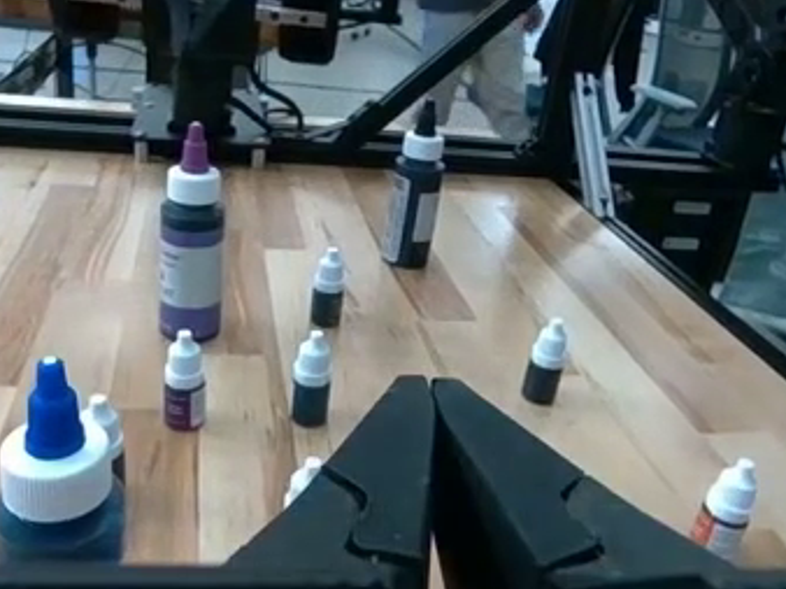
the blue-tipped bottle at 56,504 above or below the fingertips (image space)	Below.
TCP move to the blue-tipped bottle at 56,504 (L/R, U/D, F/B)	Left: 9.0 centimetres; down: 6.1 centimetres; forward: 6.3 centimetres.
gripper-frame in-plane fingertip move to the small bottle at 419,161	Right: 2.1 centimetres; down: 4.0 centimetres.
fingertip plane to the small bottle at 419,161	41.9 centimetres.
